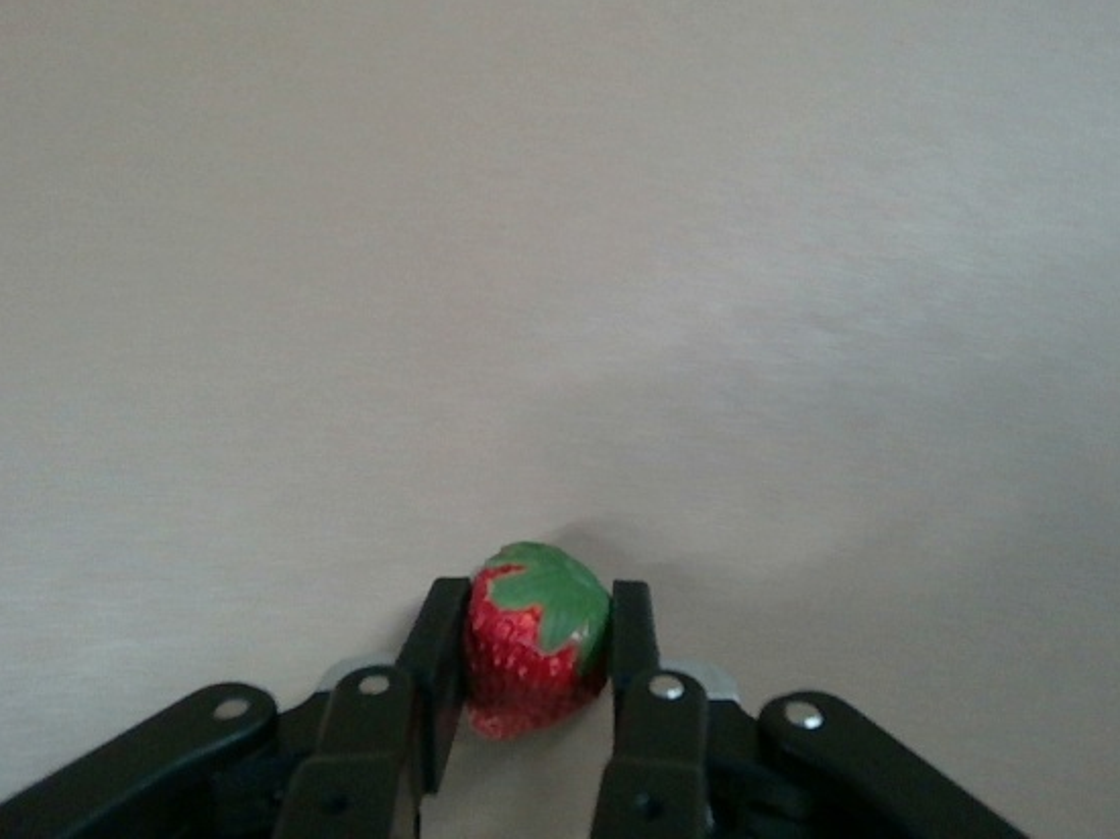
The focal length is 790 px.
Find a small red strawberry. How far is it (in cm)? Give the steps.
Location: (534, 652)
Opposite edges: (537, 542), (537, 728)
Span in the image = 728 - 542 = 186 px
Actual span ~ 3.2 cm
Depth = focal length * actual span / span in the image = 790 * 3.2 / 186 = 13.6 cm
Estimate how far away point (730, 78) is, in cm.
20.3
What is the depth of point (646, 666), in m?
0.13
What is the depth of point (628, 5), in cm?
20.5
